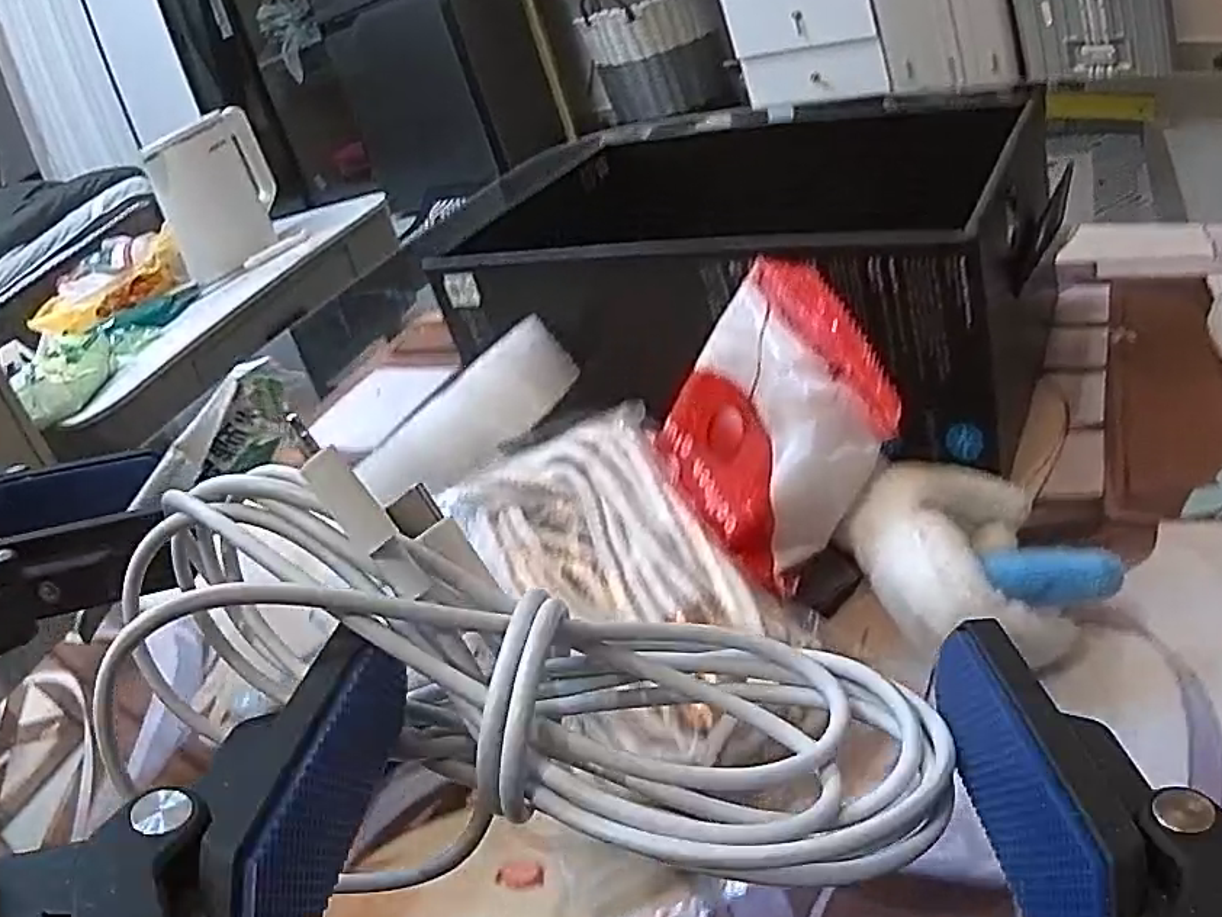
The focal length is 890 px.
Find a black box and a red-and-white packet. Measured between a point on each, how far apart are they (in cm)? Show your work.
Black box: pixel (955, 290), depth ≈ 19.4 cm
Red-and-white packet: pixel (785, 408), depth ≈ 18.4 cm
Offset in the image plane ≈ 4.9 cm
Depth offset = 19.4 - 18.4 = 1.0 cm
Straight-line distance = √(offset in the image plane² + depth offset²) = √(4.9² + 1.0²) = 5.0 cm
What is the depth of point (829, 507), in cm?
18.6
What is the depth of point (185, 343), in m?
0.935
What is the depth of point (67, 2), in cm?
274.0
